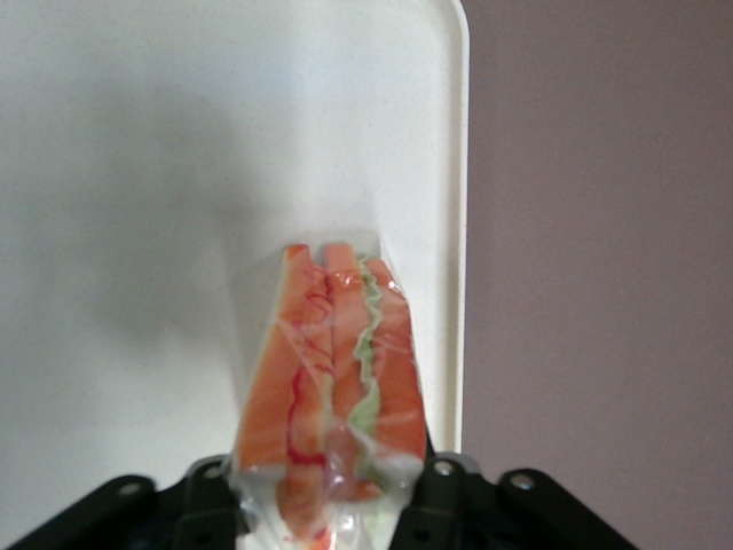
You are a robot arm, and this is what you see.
Prompt: left or right of the jaws: the tray at (138, 171)
Response: left

Prompt: What lateral and vertical jog brings the TCP onto the line toward the sandwich at (332, 379) (m)?
Response: The move is 0.002 metres left and 0.022 metres up.

Prompt: In the approach direction, what's the distance between the fingertips and the tray at (138, 171) (m)?
Response: About 0.039 metres along the axis.

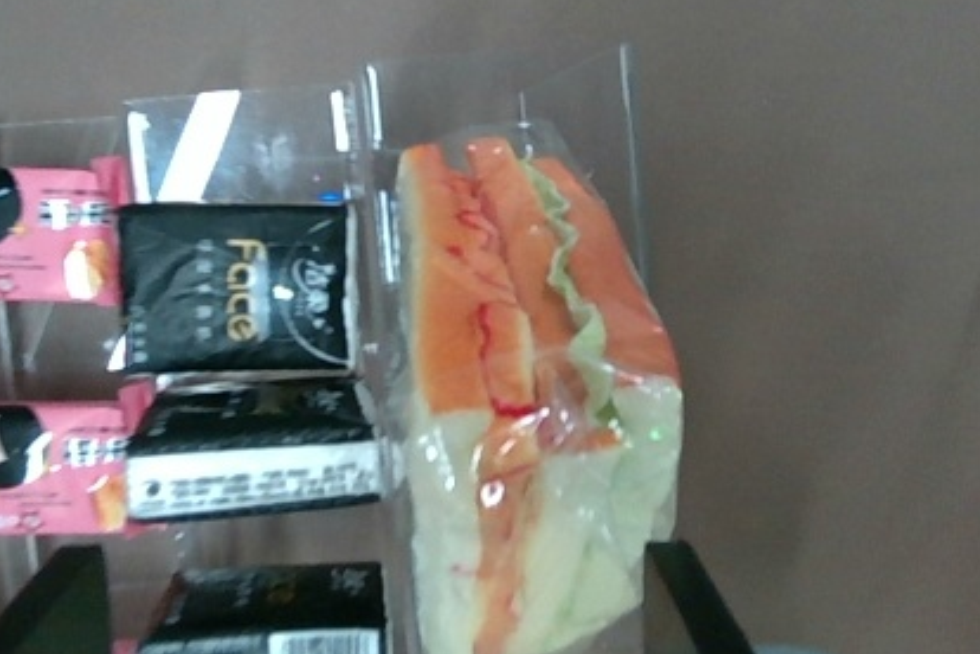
Prompt: left or right of the jaws: the striped triangular sandwich at (540, 406)
Response: right

Prompt: In the approach direction, what's the distance between the fingertips and the striped triangular sandwich at (540, 406) (m)?
Response: About 0.007 metres along the axis.

